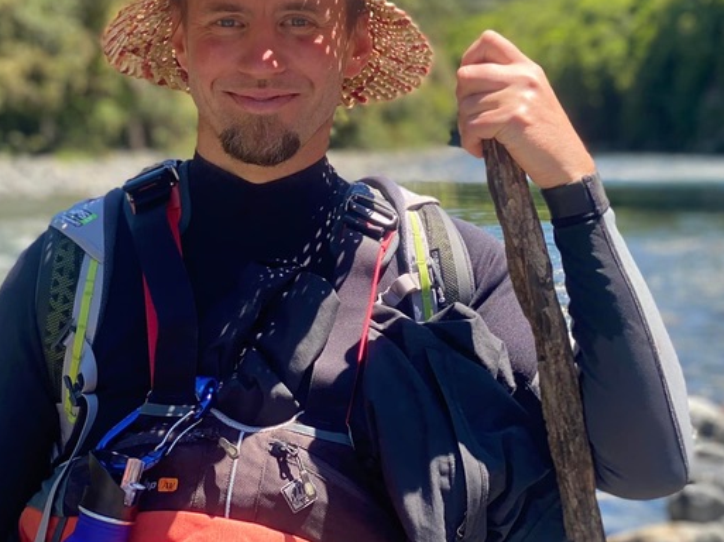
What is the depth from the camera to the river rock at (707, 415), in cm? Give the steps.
Edge pixels: (703, 398), (703, 435)
True span parallel to the image plane ≈ 23.1 cm
Apparent span = 435 - 398 = 37 px
Focal length ≈ 1020 px
Depth = focal length × true span / apparent span = 1020 × 23.1 / 37 = 636.8 cm
